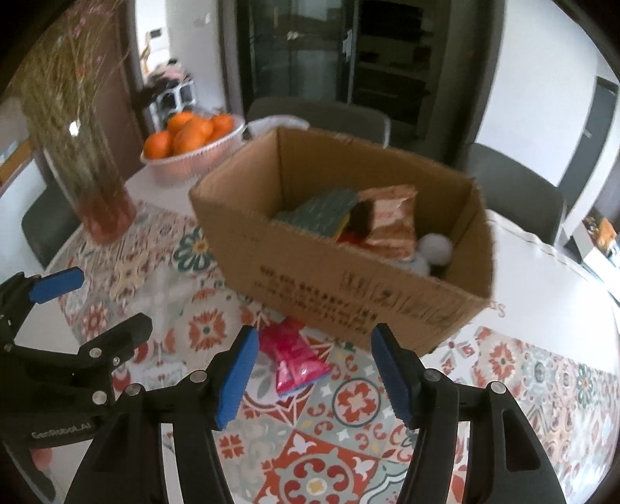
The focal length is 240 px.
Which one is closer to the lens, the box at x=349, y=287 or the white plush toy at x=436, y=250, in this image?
It's the box.
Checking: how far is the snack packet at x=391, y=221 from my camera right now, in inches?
It's 9.0 in away.
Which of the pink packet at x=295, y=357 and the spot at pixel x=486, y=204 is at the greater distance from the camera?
The spot at pixel x=486, y=204 is farther.
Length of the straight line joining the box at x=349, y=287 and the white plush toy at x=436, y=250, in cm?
Around 12.6 cm.
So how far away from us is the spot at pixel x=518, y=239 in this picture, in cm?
Somewhere near 36.6 cm.
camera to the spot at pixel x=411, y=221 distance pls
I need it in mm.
Around 230 mm.
